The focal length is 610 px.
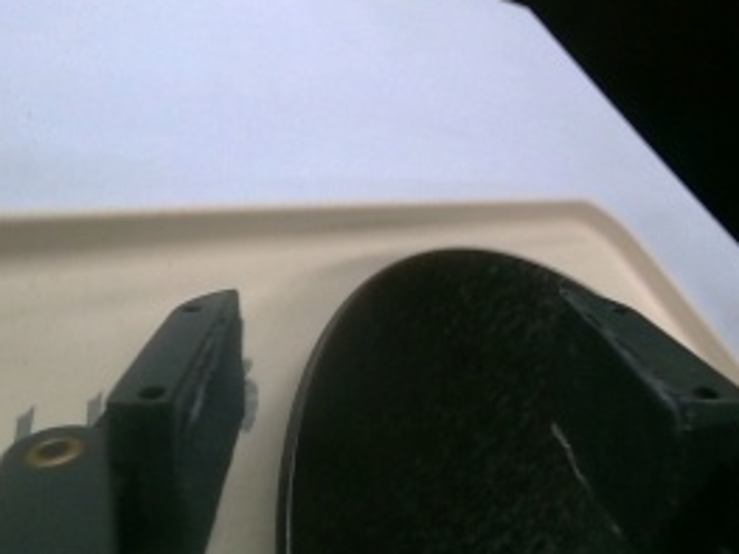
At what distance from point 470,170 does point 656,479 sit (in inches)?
9.75

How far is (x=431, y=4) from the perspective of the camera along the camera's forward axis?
1.418 ft

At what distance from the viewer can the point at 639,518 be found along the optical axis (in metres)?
0.077

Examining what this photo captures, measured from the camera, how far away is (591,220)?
1.076ft

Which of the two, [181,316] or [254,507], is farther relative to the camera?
[254,507]

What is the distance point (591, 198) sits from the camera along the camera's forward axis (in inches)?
14.92

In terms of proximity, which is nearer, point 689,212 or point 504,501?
point 504,501

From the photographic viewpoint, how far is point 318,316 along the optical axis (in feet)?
0.577

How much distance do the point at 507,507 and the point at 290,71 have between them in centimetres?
19.6

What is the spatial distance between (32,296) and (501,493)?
120 millimetres

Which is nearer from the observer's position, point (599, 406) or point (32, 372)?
point (599, 406)

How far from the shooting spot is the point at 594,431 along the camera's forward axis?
0.286 feet

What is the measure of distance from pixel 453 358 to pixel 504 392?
0.020 m

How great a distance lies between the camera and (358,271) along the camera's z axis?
0.197 meters

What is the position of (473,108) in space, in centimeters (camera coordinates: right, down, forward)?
(5.9, -9.7, 35.8)

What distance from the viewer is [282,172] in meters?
0.216

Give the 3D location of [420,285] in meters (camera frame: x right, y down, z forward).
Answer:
(0.014, 0.002, 0.172)

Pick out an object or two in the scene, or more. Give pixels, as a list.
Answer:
- plate (445, 521)
